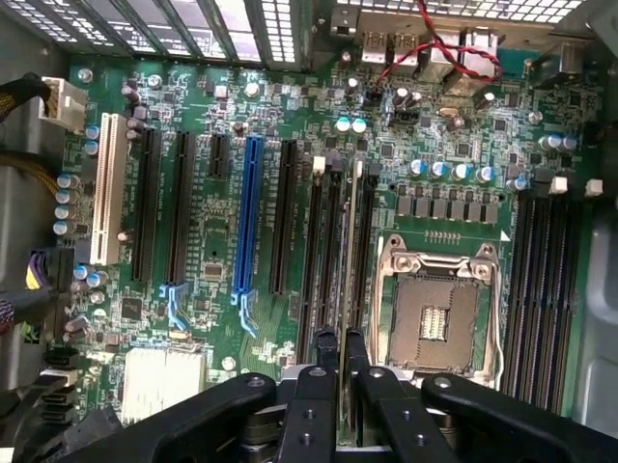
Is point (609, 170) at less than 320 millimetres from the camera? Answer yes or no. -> Yes.
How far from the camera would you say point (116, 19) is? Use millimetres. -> ~184 millimetres.
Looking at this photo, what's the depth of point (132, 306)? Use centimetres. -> ~22.7 centimetres.
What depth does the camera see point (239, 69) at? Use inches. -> ~8.9 inches.
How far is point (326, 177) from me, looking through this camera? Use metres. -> ~0.222 metres.
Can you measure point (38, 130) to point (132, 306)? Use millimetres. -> ~114 millimetres.
